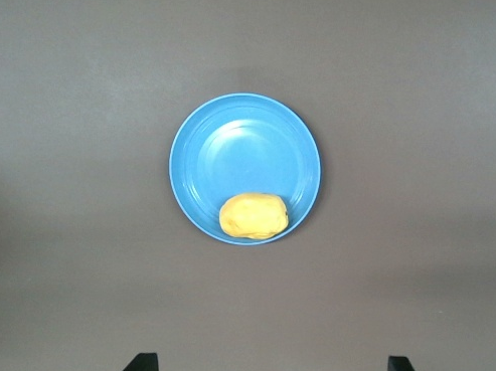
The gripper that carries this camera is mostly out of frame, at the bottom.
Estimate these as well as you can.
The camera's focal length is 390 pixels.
For the fingers to line up with the potato, the hand should shift 50 mm left.
Measured from the camera, the plate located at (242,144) is 528 mm away.
The approach depth from the fingertips to the potato is about 343 mm.
In the camera picture, the jaws need to travel toward the plate by going up.
The lateral shift required before the jaws line up with the plate is 66 mm left.
